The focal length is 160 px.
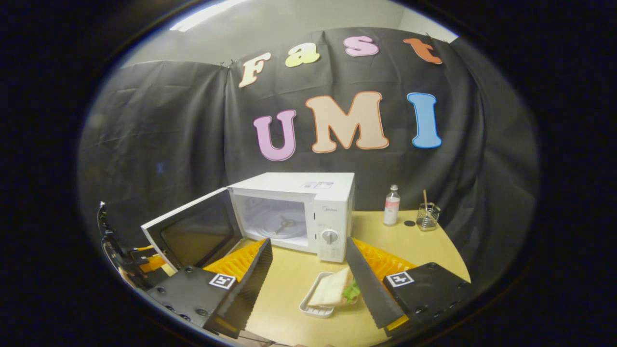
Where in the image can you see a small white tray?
[313,311]

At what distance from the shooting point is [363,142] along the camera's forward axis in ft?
2.141

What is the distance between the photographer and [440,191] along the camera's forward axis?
57.1cm

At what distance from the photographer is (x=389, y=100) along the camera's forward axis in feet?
1.824

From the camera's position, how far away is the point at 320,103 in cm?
67.6

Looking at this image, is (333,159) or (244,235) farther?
(333,159)

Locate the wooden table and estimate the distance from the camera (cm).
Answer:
(414, 246), 39.4 cm

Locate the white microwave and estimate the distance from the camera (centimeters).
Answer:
(294, 212), 69.7 centimeters

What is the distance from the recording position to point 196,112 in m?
0.722

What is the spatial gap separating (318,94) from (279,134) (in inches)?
12.51

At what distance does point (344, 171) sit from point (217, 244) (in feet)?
2.104

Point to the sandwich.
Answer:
[332, 289]

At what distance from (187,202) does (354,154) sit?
3.267 feet

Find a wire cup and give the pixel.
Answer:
(426, 217)

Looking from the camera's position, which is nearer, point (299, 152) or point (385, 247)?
point (385, 247)

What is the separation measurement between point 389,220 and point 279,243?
1.481 ft

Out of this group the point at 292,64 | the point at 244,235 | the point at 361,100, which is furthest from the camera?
the point at 292,64

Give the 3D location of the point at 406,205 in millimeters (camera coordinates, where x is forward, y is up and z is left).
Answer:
(651, -157, -483)

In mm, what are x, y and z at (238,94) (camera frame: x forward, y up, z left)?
(855, 660, 491)

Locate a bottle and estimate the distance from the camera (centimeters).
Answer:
(392, 205), 54.8 centimeters

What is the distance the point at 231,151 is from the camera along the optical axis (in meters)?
0.970

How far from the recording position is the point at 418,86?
18.60 inches

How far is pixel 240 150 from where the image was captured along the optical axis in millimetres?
938
